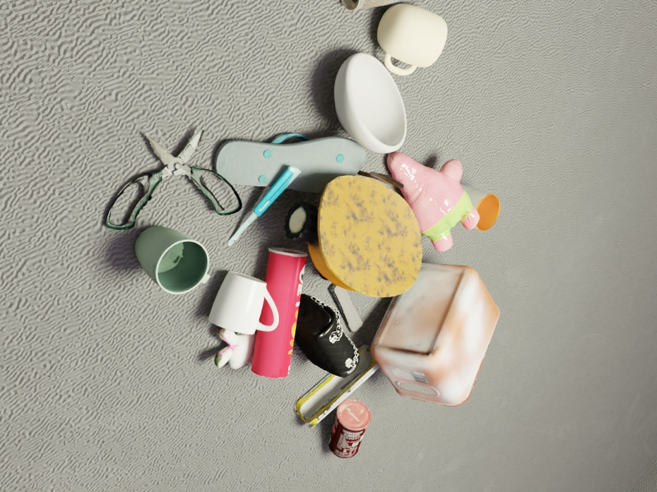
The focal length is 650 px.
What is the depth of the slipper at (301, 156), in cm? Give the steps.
Edge pixels: (214, 168), (364, 164)
Physical size across the view ≈ 25.4 cm
Size in pixels = √((364 − 214)² + (168 − 164)²) = 150 px
Depth = focal length × physical size ÷ size in pixels = 650 × 25.4 ÷ 150 = 110.1 cm
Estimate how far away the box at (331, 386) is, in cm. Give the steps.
Edge pixels: (299, 418), (371, 357)
Physical size across the view ≈ 19.7 cm
Size in pixels = √((371 − 299)² + (418 − 357)²) = 94 px
Depth = focal length × physical size ÷ size in pixels = 650 × 19.7 ÷ 94 = 136.2 cm
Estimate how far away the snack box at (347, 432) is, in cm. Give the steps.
Edge pixels: (356, 399), (343, 458)
Physical size across the view ≈ 12.6 cm
Size in pixels = √((356 − 343)² + (458 − 399)²) = 60 px
Depth = focal length × physical size ÷ size in pixels = 650 × 12.6 ÷ 60 = 136.5 cm
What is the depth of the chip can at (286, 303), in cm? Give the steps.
Edge pixels: (288, 250), (268, 377)
Physical size across the view ≈ 22.7 cm
Size in pixels = √((288 − 268)² + (377 − 250)²) = 129 px
Depth = focal length × physical size ÷ size in pixels = 650 × 22.7 ÷ 129 = 114.4 cm
